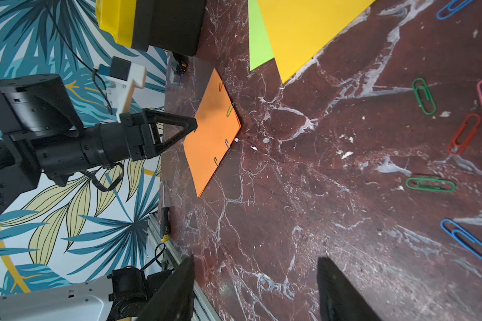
From the camera's view, is the claim 'the orange document at pixel <208, 142> is not left of the blue paperclip at pixel <458, 230>' mistaken?
yes
Say the blue paperclip at pixel <458, 230> is blown rightward. Does it drift toward the middle or the edge of the image?
the edge
A gripper heading camera-right to come level with the orange document at pixel <208, 142> halts here. Which error is this, overshot or stopped short?
overshot
